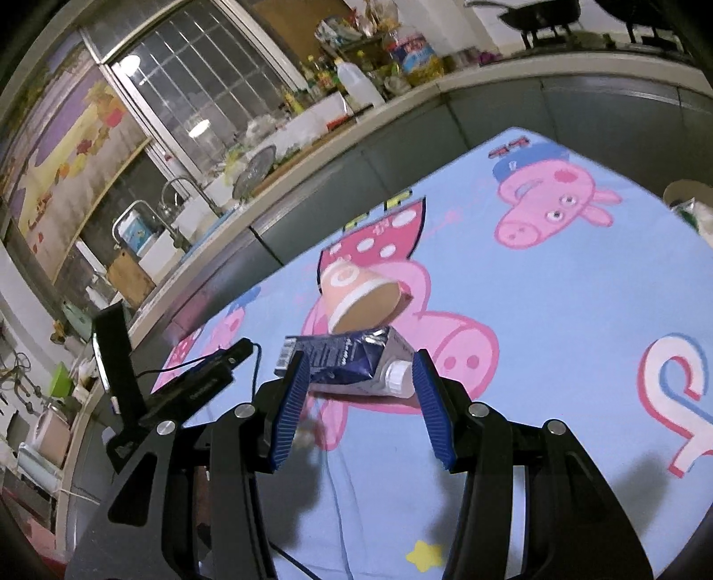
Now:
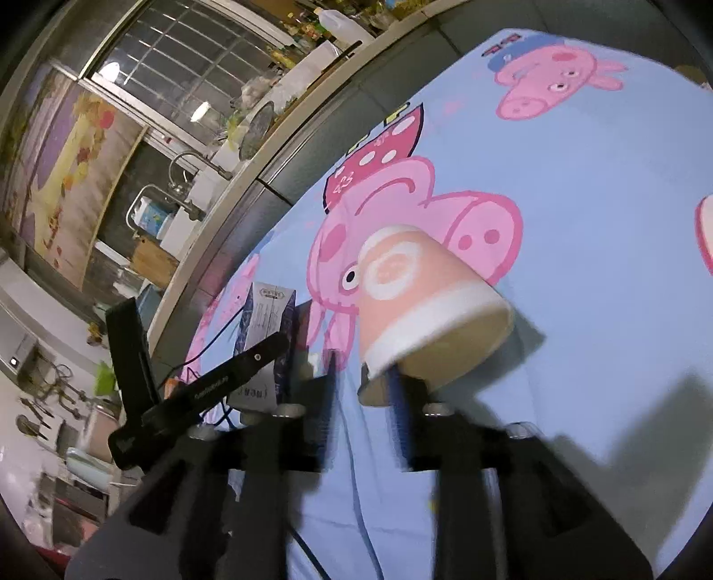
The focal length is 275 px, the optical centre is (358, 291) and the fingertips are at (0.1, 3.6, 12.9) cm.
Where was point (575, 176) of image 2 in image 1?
[549, 317]
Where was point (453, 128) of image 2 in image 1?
[452, 240]
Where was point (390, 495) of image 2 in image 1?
[375, 544]
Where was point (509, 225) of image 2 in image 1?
[488, 354]
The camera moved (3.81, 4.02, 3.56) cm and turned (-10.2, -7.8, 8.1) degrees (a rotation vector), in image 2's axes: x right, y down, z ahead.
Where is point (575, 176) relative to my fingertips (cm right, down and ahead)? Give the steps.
In image 1: (549, 317)
Lens distortion: too large to triangulate
Estimated depth ≈ 12.1 cm
Right of the camera ≈ 13.7 cm
Down from the camera ≈ -7.3 cm
From the fingertips = (right, down, depth) − fingertips = (13.7, -7.3, 12.1) − (0.1, 3.6, 12.9) = (13.6, -10.9, -0.8) cm
Between the fingers? no
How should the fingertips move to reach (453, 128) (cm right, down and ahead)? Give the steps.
In image 1: (452, 240)
Lens distortion: too large to triangulate
Estimated depth ≈ 23.8 cm
Right of the camera ≈ 9.9 cm
Down from the camera ≈ -17.0 cm
From the fingertips = (right, down, depth) − fingertips = (9.9, -17.0, 23.8) − (0.1, 3.6, 12.9) = (9.8, -20.6, 10.9) cm
Between the fingers? no
